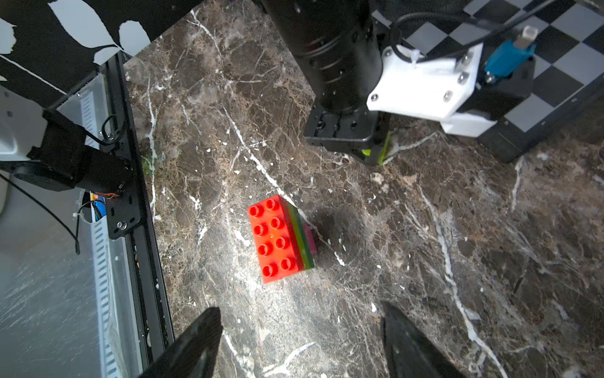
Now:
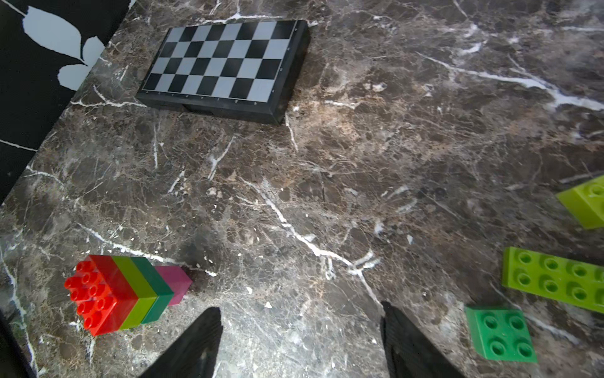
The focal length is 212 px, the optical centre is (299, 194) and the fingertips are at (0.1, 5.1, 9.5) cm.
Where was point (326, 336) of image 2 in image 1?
out of view
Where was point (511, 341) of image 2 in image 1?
out of view
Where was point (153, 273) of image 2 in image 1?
[302, 233]
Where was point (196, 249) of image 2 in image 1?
[333, 224]
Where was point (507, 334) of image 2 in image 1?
out of view
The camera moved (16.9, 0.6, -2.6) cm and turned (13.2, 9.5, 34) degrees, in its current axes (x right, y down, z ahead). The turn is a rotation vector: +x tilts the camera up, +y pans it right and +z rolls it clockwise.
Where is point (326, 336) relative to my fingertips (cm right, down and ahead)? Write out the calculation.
Same point in image 1: out of view, so can't triangulate
Depth by eye ≈ 21.1 cm
Right of the camera ≈ 2.8 cm
Down from the camera ≈ 13.2 cm
Offset = (right, down, depth) - fingertips = (2.8, 13.2, 21.1) - (0.1, 5.1, 9.5) = (2.7, 8.1, 11.6) cm
Between the fingers? no
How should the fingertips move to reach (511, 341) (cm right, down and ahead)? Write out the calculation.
Same point in image 1: out of view, so can't triangulate
Depth by eye ≈ 15.8 cm
Right of the camera ≈ 15.9 cm
Down from the camera ≈ 10.2 cm
Offset = (right, down, depth) - fingertips = (15.9, 10.2, 15.8) - (0.1, 5.1, 9.5) = (15.8, 5.1, 6.3) cm
Between the fingers? no
